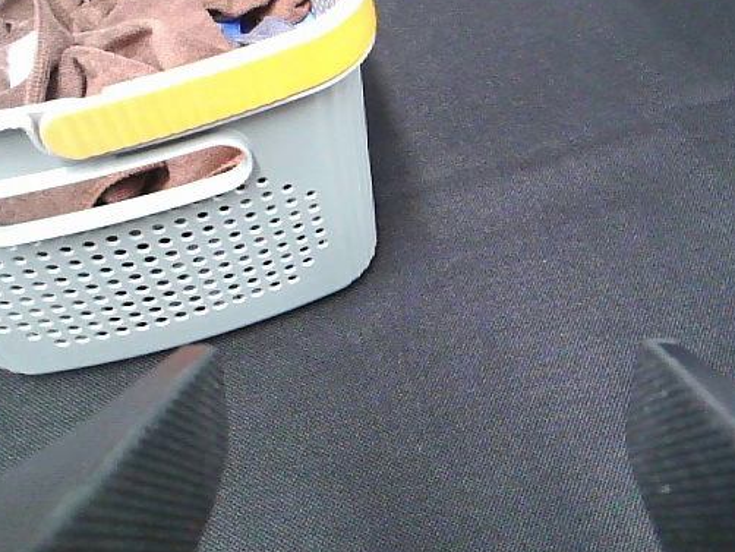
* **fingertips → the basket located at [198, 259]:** 26 cm
